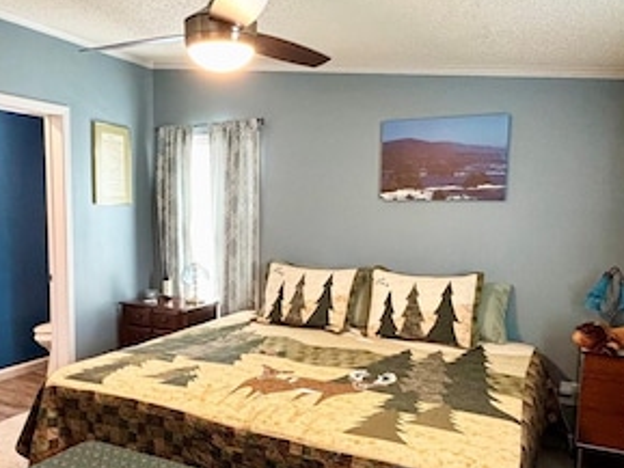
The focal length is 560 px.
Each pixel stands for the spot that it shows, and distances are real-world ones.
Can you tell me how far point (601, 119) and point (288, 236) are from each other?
7.04ft

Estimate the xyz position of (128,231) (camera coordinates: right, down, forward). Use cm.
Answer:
(-147, -1, 434)

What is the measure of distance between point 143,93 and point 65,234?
53.6 inches

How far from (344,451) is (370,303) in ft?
5.96

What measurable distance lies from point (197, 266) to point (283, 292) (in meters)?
0.97

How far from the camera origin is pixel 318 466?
1914 millimetres

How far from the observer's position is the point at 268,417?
82.2 inches

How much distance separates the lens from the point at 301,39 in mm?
3315

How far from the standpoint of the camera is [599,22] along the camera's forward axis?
2765mm

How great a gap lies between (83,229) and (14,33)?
1.32 m

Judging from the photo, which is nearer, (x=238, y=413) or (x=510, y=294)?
(x=238, y=413)

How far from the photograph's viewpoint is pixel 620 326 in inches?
139

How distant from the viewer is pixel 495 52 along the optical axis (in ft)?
11.0

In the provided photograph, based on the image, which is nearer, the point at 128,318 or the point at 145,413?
the point at 145,413

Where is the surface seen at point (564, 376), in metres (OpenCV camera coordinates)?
(1.58, 0.92, 3.62)

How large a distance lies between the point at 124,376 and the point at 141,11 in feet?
6.44

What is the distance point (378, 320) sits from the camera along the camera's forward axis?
3507 millimetres

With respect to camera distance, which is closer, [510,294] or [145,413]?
[145,413]

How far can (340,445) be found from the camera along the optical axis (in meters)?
1.92

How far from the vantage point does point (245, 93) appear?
424 centimetres

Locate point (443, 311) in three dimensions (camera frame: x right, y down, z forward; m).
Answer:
(0.78, 0.48, 3.44)

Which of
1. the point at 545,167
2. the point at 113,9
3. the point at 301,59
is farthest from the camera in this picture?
the point at 545,167

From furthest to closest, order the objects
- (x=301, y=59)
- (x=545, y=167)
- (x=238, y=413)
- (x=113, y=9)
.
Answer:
(x=545, y=167) > (x=113, y=9) > (x=301, y=59) > (x=238, y=413)
